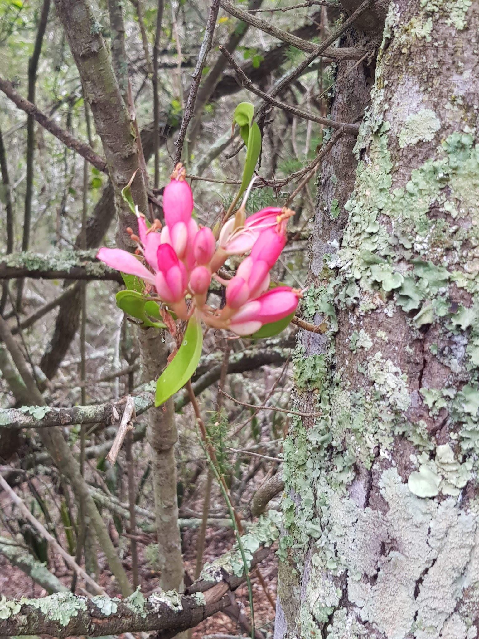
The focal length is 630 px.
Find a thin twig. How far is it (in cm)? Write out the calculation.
Position in the image: (283, 104)
Endpoints: (219, 47), (357, 134)
Size in pixels = √((357 - 219)² + (134 - 47)²) = 163 px
Real size ≈ 8.7 cm
Depth = focal length · real size / size in pixels = 630 · 8.7 / 163 = 33.6 cm
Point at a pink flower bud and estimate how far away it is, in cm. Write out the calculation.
Position in the image: (265, 310)
Endpoints: (231, 328), (298, 293)
Size in pixels = √((298 - 231)² + (328 - 293)²) = 76 px
Real size ≈ 3.0 cm
Depth = focal length · real size / size in pixels = 630 · 3.0 / 76 = 24.9 cm
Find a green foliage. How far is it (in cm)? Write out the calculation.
Position in the image: (248, 140)
Endpoints: (245, 190), (246, 102)
Size in pixels = √((246 - 245)² + (190 - 102)²) = 88 px
Real size ≈ 3.9 cm
Depth = focal length · real size / size in pixels = 630 · 3.9 / 88 = 27.9 cm
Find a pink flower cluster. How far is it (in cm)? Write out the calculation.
Position in the image: (202, 260)
Endpoints: (101, 248), (300, 295)
Size in pixels = √((300 - 101)² + (295 - 248)²) = 204 px
Real size ≈ 8.3 cm
Depth = focal length · real size / size in pixels = 630 · 8.3 / 204 = 25.6 cm
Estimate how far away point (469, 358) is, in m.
0.263
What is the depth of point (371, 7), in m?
0.323
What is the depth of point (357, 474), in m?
0.290
